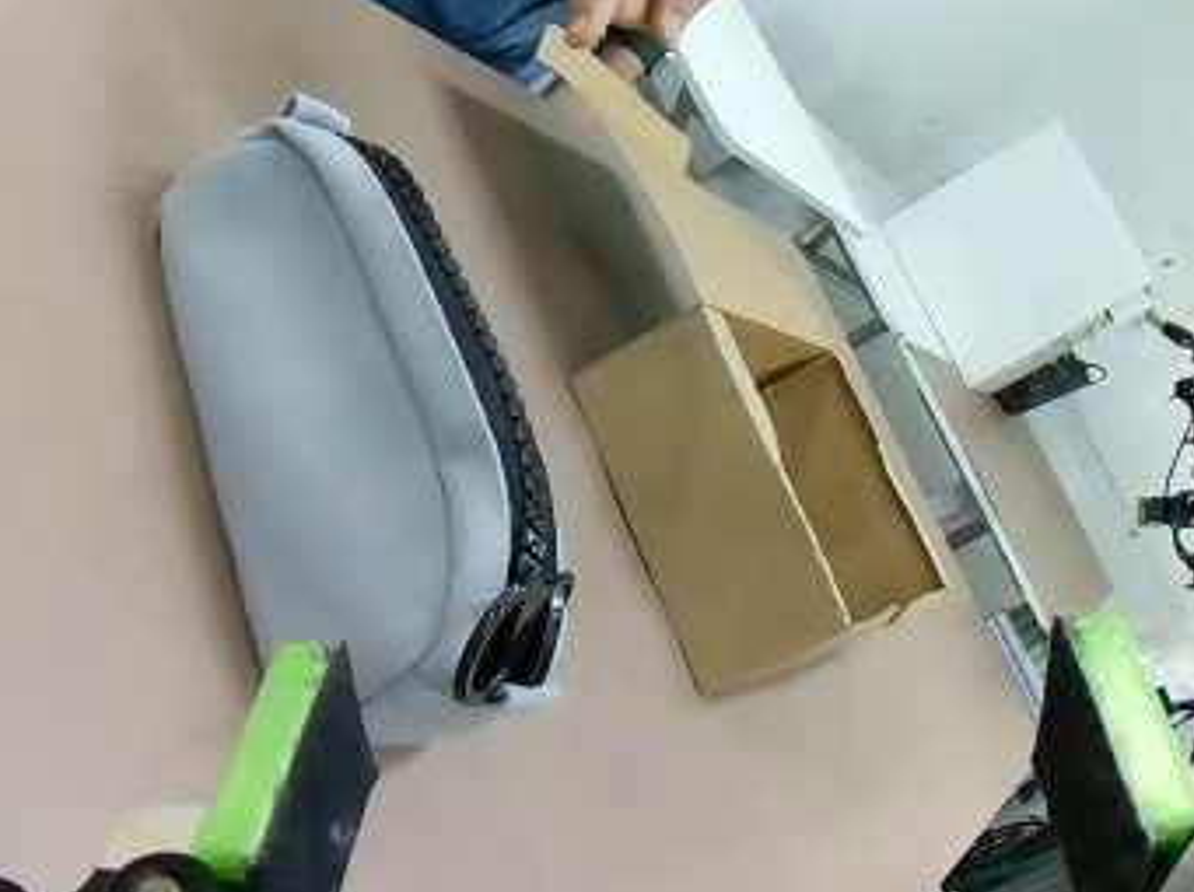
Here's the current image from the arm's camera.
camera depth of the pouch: 15 inches
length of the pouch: 8 inches
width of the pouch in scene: 4 inches
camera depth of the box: 24 inches
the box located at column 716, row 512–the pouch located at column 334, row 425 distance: 11 inches
